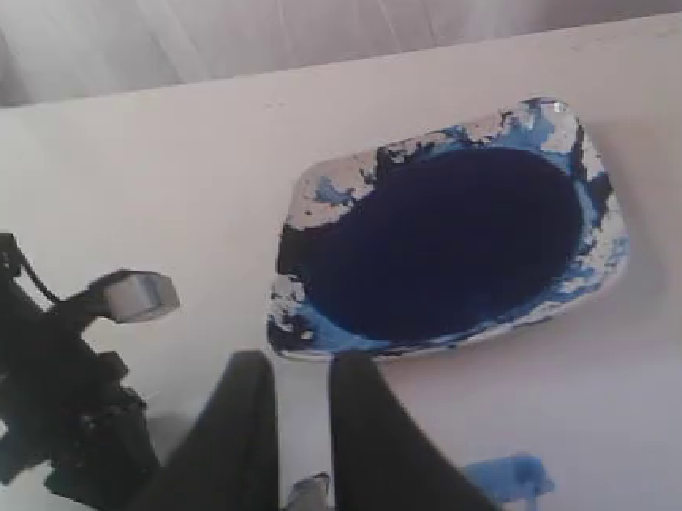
The nearer to the camera, of pixel (402, 73) and pixel (567, 484), is pixel (567, 484).
In this image, the depth of pixel (416, 478) is roughly 8.4 cm.
Pixel (109, 187) is at a depth of 85.0 cm.
Relative to the camera, pixel (163, 185) sits at a depth of 80.4 cm.
